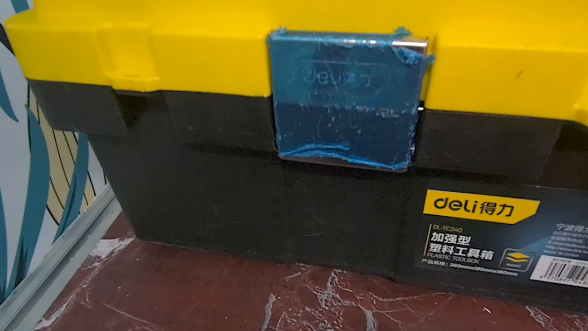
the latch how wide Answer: 2.5 inches
